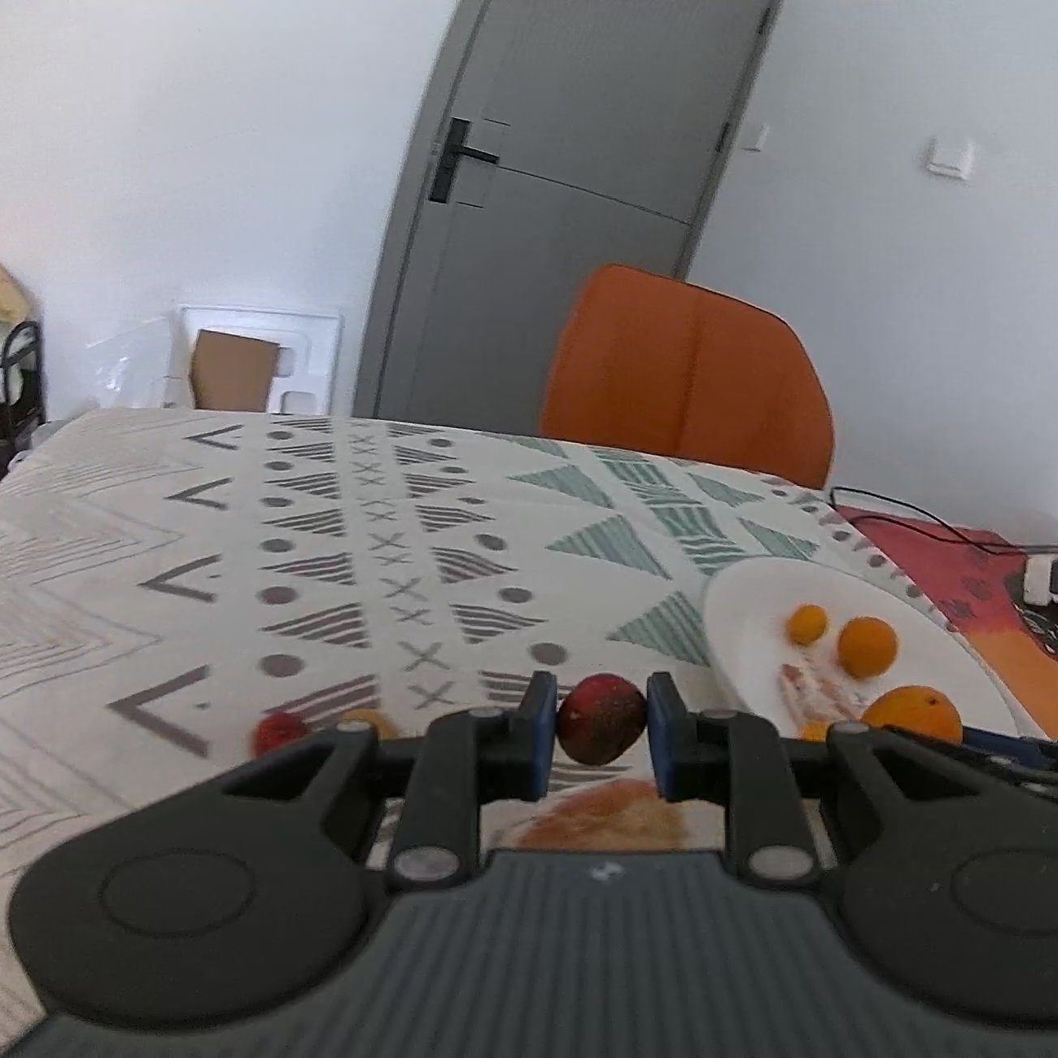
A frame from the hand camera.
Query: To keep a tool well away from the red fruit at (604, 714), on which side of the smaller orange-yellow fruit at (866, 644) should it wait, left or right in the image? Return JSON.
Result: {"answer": "right"}
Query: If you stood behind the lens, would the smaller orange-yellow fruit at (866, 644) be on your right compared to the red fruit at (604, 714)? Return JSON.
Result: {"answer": "yes"}
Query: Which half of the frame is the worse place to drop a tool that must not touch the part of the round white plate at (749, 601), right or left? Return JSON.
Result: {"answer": "right"}
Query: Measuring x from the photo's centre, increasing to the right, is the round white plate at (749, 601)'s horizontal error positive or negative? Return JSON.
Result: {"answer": "positive"}
